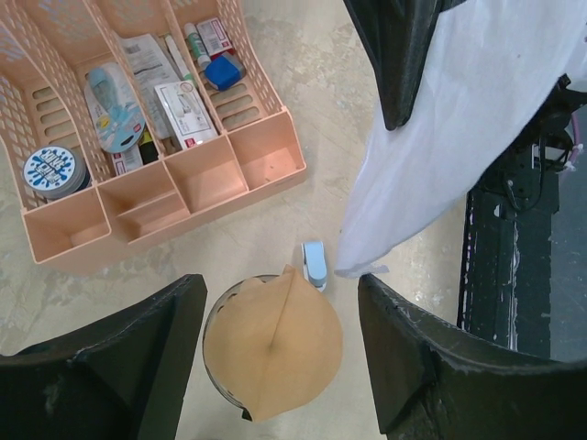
nearest to cam (the spot at (x=110, y=254)|the spot at (x=501, y=87)) = spot at (x=501, y=87)
camera depth of the spot at (x=493, y=254) (mm) = 483
Distance (the spot at (x=501, y=87), the spot at (x=493, y=254)) (mm) = 430
the spot at (x=432, y=227) compared to the spot at (x=437, y=97), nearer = spot at (x=437, y=97)
the spot at (x=77, y=291) depth (mm) = 453
the spot at (x=163, y=160) depth value (mm) = 415
